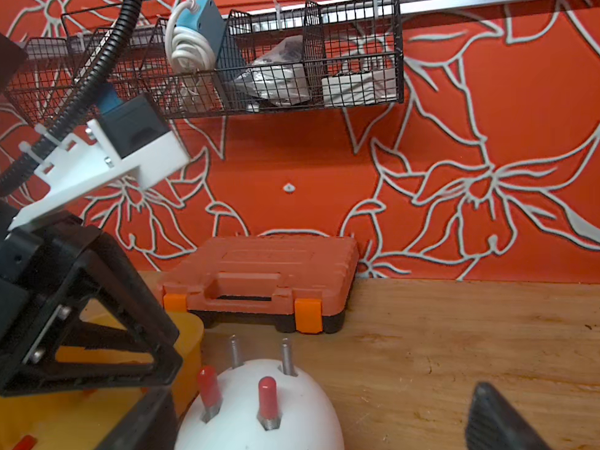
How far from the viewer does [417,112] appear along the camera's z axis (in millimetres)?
649

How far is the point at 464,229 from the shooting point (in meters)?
0.685

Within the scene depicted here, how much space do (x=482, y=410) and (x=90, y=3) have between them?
83.3 centimetres

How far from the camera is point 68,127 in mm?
222

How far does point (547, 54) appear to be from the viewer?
0.577m

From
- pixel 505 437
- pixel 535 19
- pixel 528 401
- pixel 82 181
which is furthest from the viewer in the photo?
pixel 535 19

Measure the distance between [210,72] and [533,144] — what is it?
19.58 inches

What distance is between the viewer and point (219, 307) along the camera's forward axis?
568 millimetres

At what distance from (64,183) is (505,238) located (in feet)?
2.116

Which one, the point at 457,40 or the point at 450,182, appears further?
the point at 450,182

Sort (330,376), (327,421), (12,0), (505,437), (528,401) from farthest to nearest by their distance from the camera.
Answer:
(12,0), (330,376), (528,401), (327,421), (505,437)

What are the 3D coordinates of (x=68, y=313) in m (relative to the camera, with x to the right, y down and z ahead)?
(-0.125, 0.043, 0.239)

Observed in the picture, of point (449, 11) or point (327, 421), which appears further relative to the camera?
point (449, 11)

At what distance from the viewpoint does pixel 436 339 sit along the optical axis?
0.516 metres

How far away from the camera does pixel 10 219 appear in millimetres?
238

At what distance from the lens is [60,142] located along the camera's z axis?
22.6cm

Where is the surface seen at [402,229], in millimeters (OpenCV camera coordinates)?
(179, 3, 710)

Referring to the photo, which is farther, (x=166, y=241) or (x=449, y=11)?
(x=166, y=241)

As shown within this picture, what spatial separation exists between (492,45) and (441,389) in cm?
46.4

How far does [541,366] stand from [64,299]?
0.457 meters

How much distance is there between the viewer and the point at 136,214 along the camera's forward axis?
820 mm

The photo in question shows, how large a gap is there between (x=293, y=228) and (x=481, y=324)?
349 millimetres

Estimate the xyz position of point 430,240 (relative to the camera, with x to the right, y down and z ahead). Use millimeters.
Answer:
(225, 21, 704)
